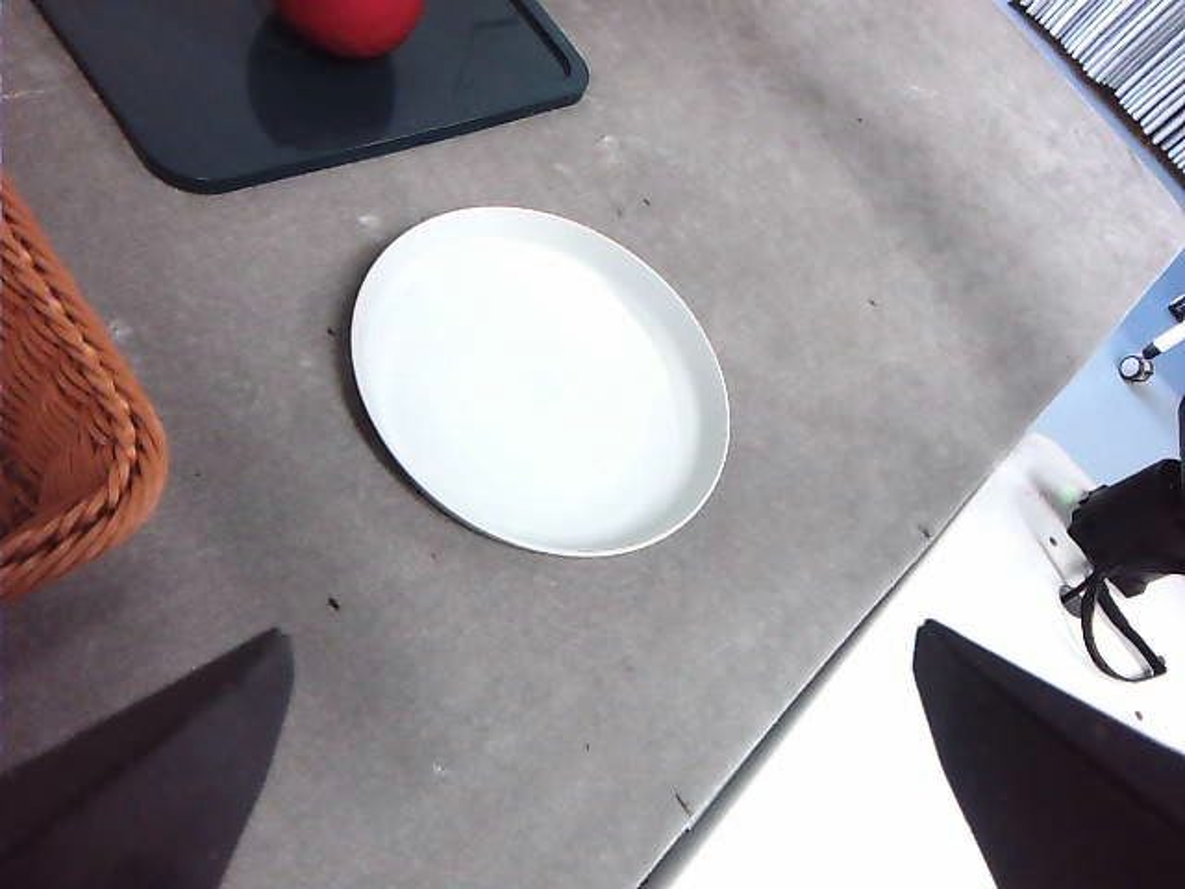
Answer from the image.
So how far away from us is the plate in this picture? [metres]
0.404 m.

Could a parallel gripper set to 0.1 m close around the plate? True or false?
False.

